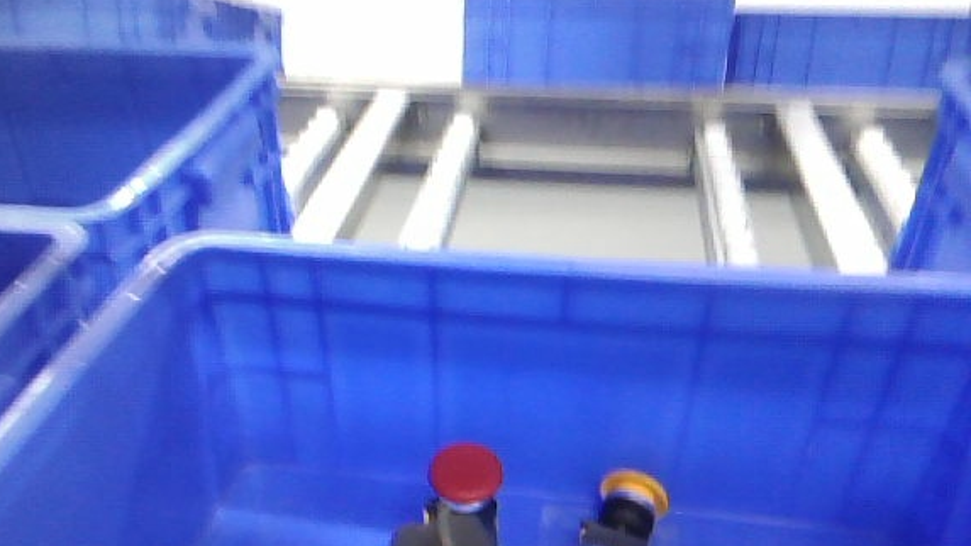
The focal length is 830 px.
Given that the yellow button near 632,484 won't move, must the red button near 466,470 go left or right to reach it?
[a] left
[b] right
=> [b]
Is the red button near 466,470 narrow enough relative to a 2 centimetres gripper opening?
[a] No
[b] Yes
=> [a]
